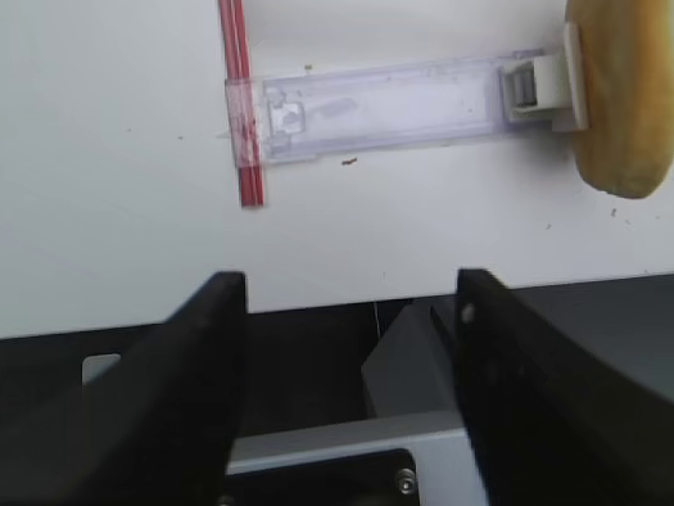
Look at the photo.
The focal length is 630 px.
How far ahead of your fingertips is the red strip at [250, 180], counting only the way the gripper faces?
158 millimeters
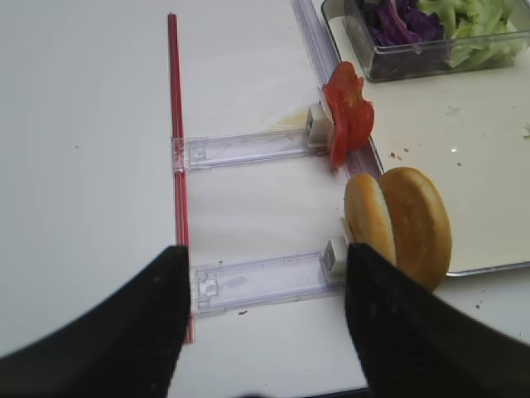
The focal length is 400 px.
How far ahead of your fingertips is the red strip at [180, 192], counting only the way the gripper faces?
248 millimeters
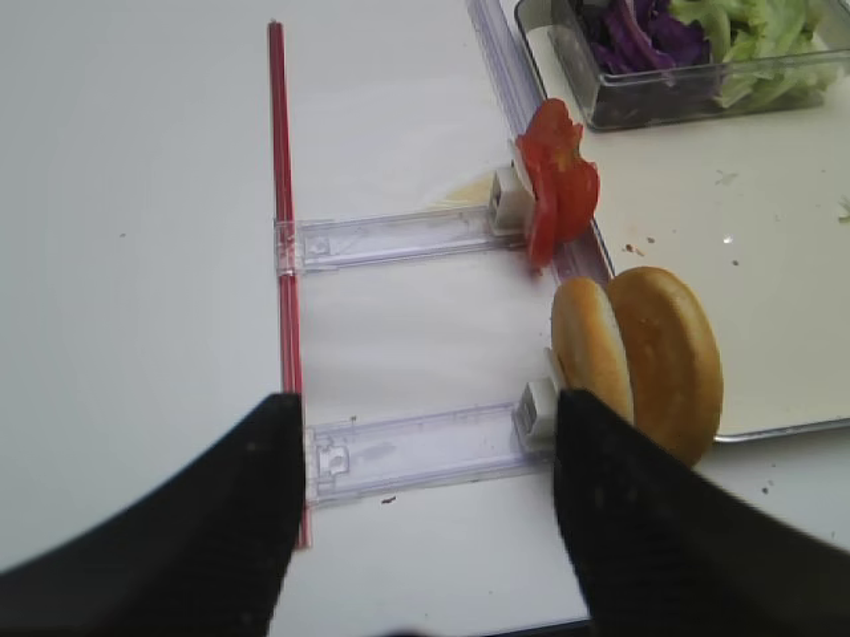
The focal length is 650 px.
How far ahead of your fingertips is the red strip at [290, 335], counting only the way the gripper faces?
233 millimeters
